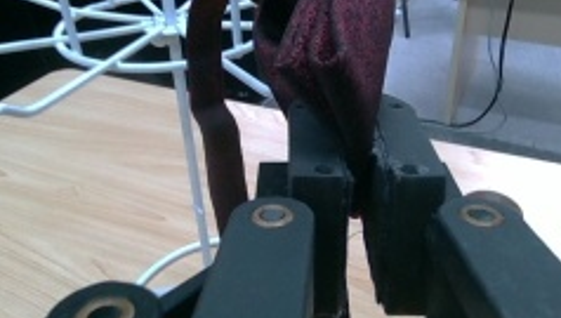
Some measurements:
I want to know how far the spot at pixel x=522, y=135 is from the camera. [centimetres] 166.4 centimetres from the camera.
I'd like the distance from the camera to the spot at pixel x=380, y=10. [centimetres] Around 9.0 centimetres.
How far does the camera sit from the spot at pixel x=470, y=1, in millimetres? Around 1429 millimetres.
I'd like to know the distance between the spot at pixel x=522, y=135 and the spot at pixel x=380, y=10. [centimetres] It's about 176.0 centimetres.
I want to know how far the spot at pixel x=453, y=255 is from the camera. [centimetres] Approximately 6.8 centimetres.
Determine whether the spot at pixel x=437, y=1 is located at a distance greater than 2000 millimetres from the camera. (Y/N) Y.
